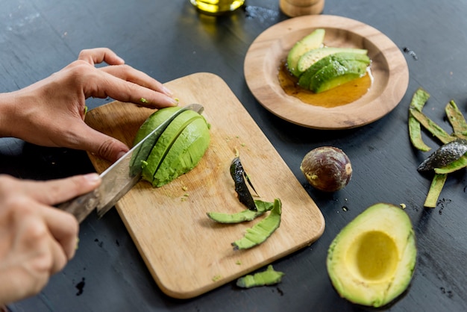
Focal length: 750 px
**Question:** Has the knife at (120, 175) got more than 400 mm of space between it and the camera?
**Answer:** Yes

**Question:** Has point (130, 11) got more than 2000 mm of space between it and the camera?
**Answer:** No

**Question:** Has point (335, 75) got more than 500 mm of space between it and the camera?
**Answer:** Yes

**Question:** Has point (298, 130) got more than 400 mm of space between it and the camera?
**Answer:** Yes

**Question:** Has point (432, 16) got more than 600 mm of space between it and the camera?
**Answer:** Yes

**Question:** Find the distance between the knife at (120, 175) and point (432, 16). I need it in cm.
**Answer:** 52.8 cm

